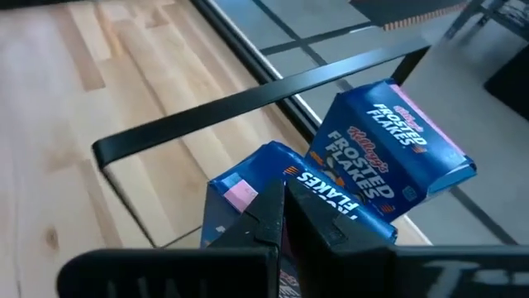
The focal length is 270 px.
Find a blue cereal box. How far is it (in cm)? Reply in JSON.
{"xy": [384, 152], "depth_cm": 13.9}
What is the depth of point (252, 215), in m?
0.074
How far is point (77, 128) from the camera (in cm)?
29.8
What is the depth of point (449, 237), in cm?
126.4
